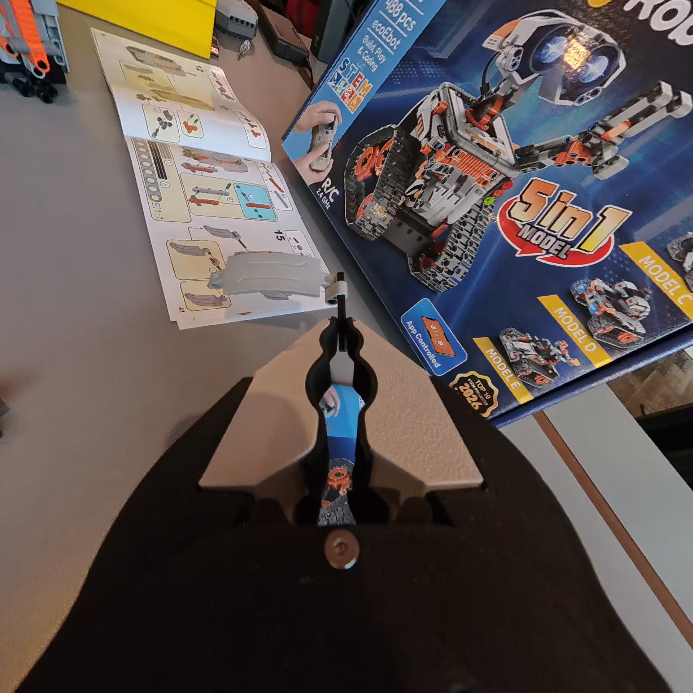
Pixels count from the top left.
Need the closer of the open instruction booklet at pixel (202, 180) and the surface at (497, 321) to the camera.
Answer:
That would be the surface at (497, 321).
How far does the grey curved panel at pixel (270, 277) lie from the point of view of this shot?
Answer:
Somewhere near 0.154 m.
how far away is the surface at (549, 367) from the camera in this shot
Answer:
Roughly 0.169 m from the viewpoint.
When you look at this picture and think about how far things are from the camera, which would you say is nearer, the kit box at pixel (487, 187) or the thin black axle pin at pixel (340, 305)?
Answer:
the thin black axle pin
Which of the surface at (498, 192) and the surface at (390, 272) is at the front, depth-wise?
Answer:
The surface at (498, 192).
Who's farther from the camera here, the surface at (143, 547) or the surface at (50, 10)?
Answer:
The surface at (50, 10) is more distant.
